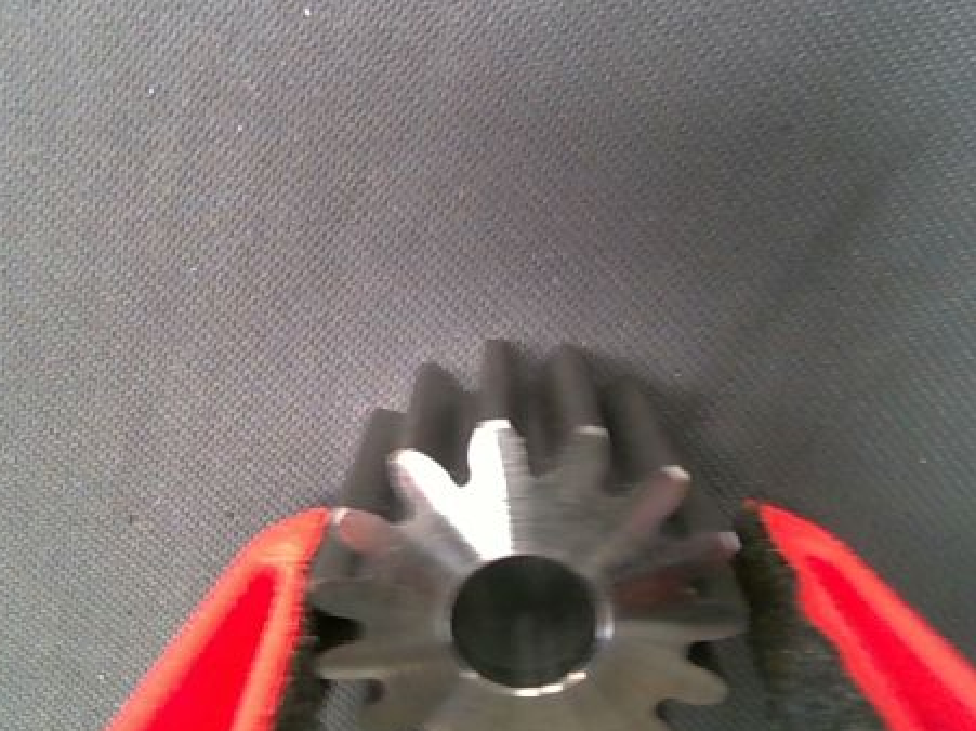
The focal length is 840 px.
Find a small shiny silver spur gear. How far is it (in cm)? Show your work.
Position in the image: (537, 595)
Edge pixels: (370, 730), (667, 446)
Span in the image = sqrt((667 - 370)**2 + (730 - 446)**2) = 411 px
Actual span ~ 4.1 cm
Distance from the camera = focal length * actual span / span in the image = 840 * 4.1 / 411 = 8.4 cm
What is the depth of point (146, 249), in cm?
9.4
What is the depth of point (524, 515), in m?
0.077
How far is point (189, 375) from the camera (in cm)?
9.8
